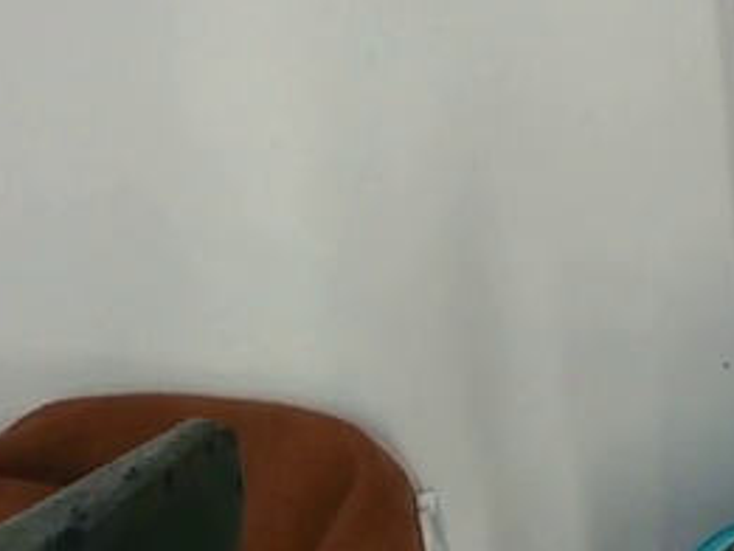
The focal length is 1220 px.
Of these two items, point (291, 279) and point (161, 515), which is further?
point (291, 279)

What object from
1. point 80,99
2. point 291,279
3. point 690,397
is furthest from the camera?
point 80,99

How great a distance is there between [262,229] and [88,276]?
51 millimetres

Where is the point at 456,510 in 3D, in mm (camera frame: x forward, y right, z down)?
(332, 25, 64)

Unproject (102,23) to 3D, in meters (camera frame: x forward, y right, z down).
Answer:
(0.389, -0.077, -0.076)

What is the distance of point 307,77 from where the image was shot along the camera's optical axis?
1.222 ft

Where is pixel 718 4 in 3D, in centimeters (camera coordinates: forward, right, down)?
(35.6, 10.6, -8.2)

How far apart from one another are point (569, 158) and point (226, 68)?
0.349 feet

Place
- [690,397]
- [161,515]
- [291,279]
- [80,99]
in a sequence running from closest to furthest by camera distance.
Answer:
1. [161,515]
2. [690,397]
3. [291,279]
4. [80,99]

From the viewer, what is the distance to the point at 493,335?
0.342 metres

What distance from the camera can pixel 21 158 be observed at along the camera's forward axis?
0.382 m

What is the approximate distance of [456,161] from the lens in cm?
35.7

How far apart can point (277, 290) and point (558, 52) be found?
0.108m

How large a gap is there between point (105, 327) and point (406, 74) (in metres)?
0.113

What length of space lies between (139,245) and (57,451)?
63 millimetres

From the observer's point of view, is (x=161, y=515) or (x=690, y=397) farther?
(x=690, y=397)

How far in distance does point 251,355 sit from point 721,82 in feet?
0.516

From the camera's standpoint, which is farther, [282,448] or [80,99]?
[80,99]

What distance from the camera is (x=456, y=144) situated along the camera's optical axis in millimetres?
359

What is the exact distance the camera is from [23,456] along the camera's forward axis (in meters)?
0.339

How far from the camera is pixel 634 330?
1.101 ft

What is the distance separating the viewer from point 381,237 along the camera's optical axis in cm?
35.6

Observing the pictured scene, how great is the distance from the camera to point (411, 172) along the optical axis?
14.14 inches
